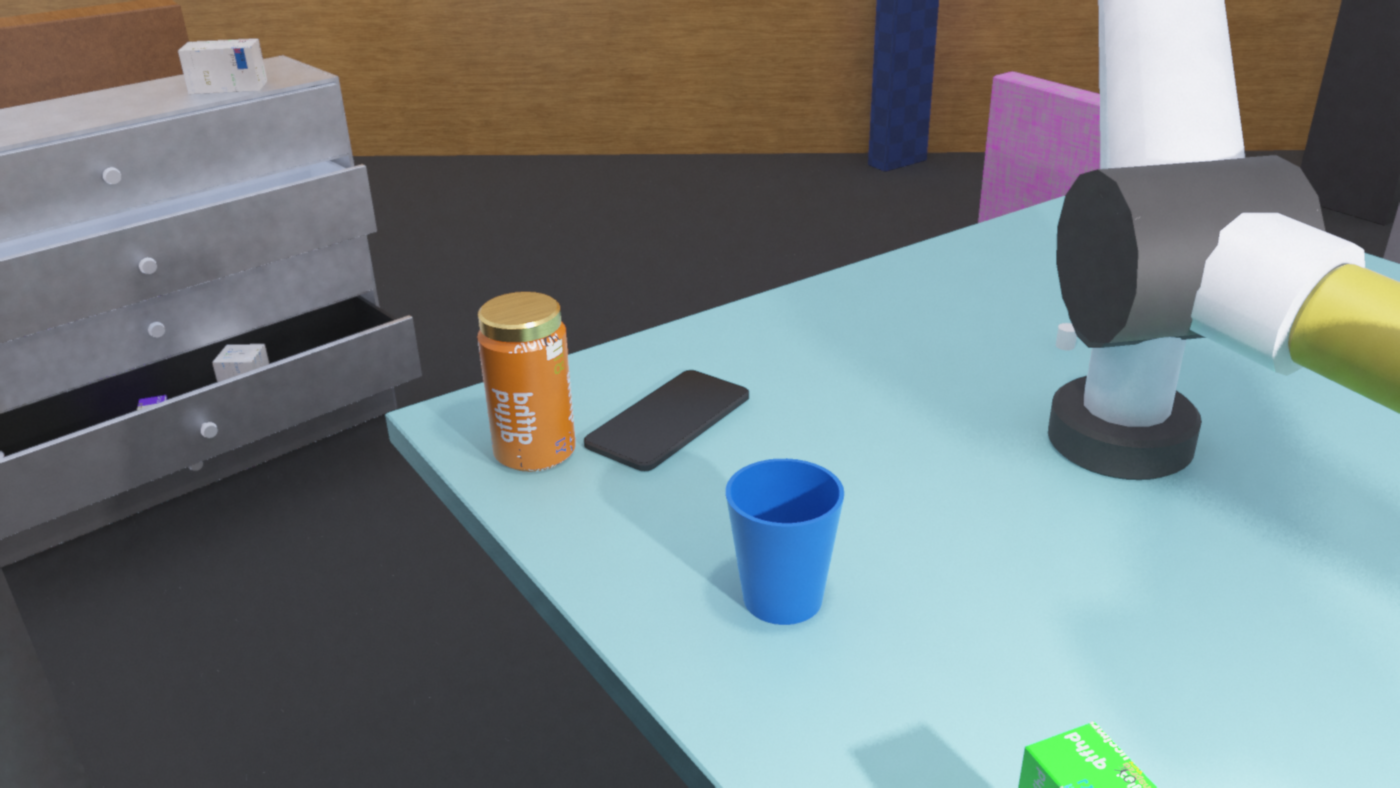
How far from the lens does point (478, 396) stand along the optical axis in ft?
3.227

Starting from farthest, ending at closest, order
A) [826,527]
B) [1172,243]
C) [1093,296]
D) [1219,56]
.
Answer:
[826,527] > [1219,56] > [1093,296] > [1172,243]

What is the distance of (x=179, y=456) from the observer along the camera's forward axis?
204.9 cm

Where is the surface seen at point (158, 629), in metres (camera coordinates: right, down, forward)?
(-0.904, 0.393, 1.918)

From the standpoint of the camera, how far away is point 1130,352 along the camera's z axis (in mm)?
826

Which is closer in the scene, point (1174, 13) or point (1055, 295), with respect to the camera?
point (1174, 13)

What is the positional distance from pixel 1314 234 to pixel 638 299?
2.537m

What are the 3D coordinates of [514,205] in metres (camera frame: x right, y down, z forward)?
(-0.583, -0.592, 3.612)

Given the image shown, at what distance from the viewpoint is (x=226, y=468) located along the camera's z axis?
2.290 metres

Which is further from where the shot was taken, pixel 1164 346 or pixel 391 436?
pixel 391 436

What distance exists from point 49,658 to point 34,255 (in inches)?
25.69

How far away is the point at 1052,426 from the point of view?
0.888 meters

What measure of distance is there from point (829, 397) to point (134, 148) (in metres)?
1.519

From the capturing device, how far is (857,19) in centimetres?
376.1

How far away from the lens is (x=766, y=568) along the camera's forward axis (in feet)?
2.286

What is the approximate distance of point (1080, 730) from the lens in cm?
51.9

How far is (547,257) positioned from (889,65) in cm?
128.0
